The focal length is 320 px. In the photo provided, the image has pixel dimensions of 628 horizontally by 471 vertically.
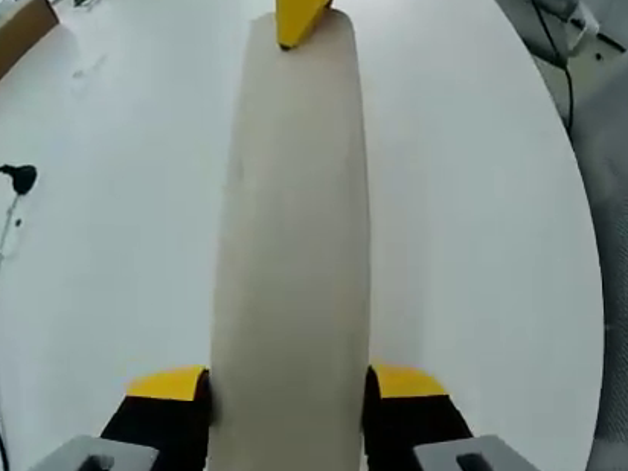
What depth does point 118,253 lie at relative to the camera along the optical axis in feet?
0.746

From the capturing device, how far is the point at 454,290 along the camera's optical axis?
0.693 feet

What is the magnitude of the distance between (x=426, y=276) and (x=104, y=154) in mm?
307

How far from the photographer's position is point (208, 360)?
20.0 centimetres

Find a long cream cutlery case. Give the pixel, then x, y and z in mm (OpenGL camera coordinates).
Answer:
(288, 262), at (-8, -9, -105)

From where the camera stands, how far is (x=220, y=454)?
0.302 ft

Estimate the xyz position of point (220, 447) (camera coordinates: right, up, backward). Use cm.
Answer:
(-3.2, -7.5, -9.2)

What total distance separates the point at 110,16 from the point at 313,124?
21.26 inches

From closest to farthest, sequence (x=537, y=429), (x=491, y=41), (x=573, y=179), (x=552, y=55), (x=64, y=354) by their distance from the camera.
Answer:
(x=537, y=429)
(x=64, y=354)
(x=573, y=179)
(x=491, y=41)
(x=552, y=55)

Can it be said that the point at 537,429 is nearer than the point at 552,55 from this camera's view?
Yes

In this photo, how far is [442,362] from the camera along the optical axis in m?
0.195

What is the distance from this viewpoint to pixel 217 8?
13.35 inches

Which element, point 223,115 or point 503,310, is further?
point 223,115

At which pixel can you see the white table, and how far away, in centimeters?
(98,279), 22.0 centimeters

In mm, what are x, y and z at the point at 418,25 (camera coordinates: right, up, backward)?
(129, 249, -312)

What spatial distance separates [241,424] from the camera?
0.094 metres

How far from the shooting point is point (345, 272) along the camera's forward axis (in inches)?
4.22

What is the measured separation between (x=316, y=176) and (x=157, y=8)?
1.538 ft

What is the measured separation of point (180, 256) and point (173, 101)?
0.164 metres
